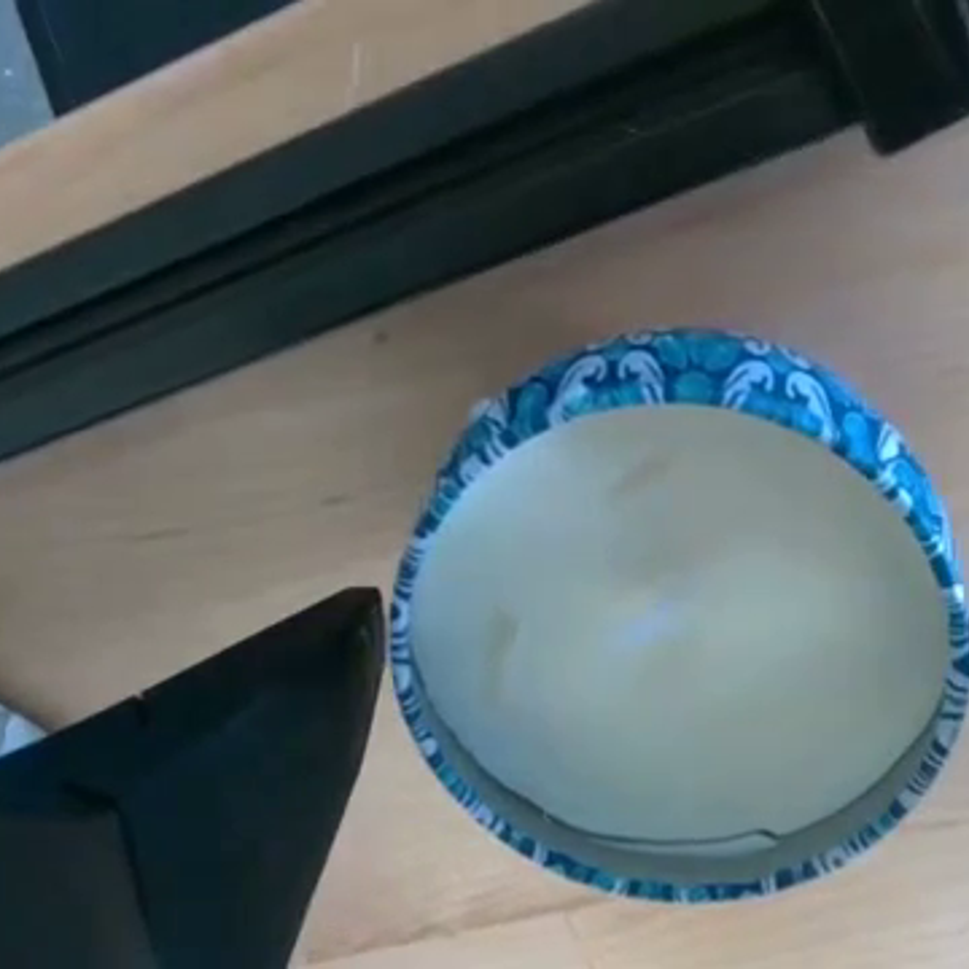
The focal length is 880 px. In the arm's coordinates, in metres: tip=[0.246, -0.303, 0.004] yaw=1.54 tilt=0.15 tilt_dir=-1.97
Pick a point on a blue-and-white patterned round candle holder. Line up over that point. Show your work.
Blue-and-white patterned round candle holder: pixel (674, 617)
Going straight down, the gripper lands at: (688, 630)
Error right in the picture ≈ -0.001 m
Error up in the picture ≈ 0.008 m
Picture right, in the arm's axes = (cos(yaw), sin(yaw)) = (cos(1.54), sin(1.54)) = (0.031, 1.000)
Picture up, in the arm's axes = (-sin(yaw), cos(yaw)) = (-1.000, 0.031)
Move = error right · picture right + error up · picture up = -0.001 · (0.031, 1.000) + 0.008 · (-1.000, 0.031) = (-0.008, -0.001) m
Target = tip + move = (0.246, -0.303) + (-0.008, -0.001) = (0.238, -0.304) m
Distance to move = √((-0.008)² + (-0.001)²) = 0.008 m
Lined up already (within 0.02 m)? 0.008 < 0.02, so yes
